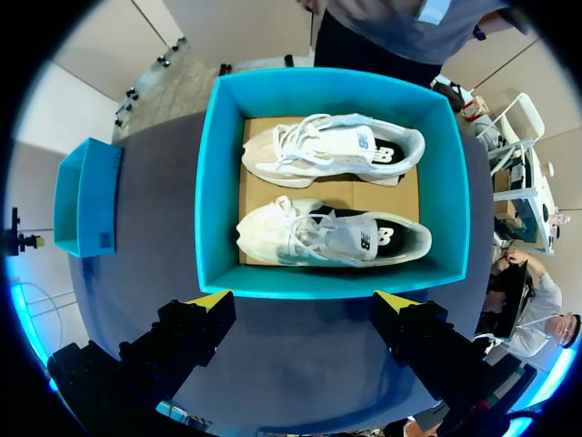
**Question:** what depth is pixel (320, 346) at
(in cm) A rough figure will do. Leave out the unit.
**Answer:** 34

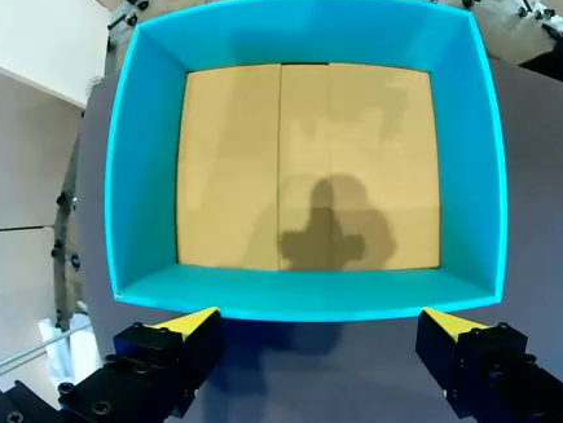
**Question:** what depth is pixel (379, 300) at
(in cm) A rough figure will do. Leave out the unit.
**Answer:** 22

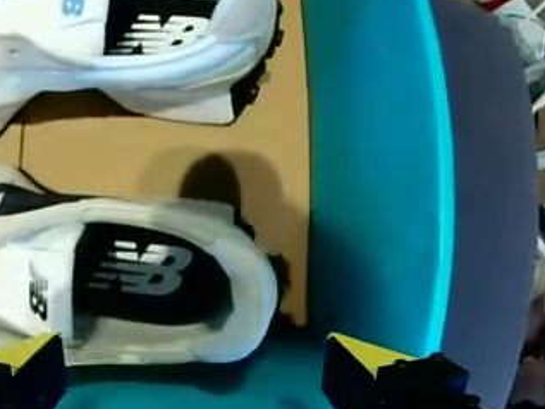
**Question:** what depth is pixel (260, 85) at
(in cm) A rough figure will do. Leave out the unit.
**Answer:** 25

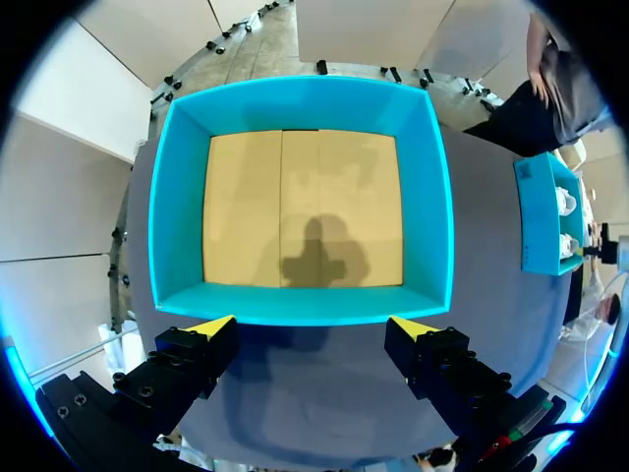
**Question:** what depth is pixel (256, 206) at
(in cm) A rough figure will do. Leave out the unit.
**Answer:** 34

